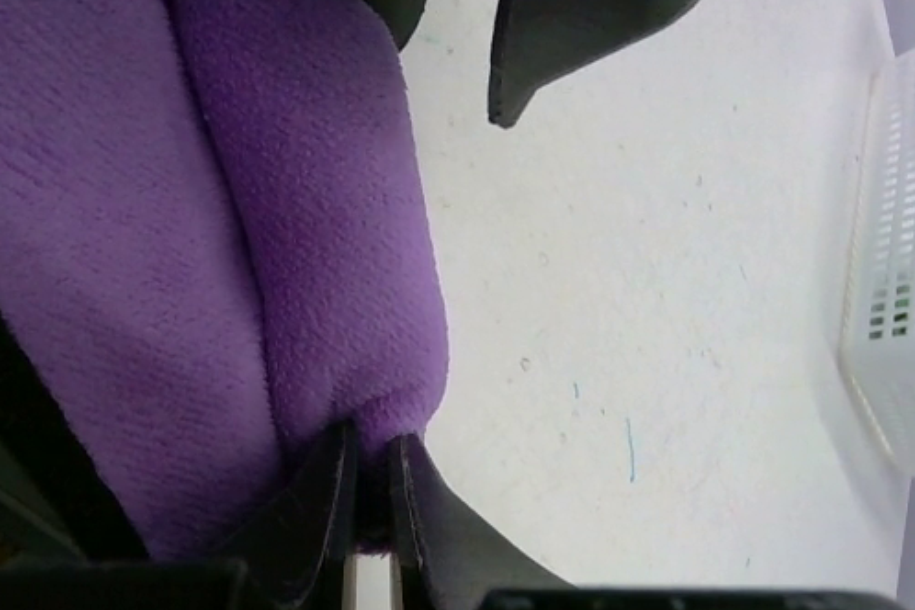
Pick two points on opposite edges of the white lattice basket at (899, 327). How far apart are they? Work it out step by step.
Physical span ≈ 30.9 cm
Edge pixels: (897, 59), (897, 462)
Span in the image = 462 - 59 = 403 px
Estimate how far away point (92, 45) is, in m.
0.105
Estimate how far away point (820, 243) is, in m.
0.455
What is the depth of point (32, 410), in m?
0.107
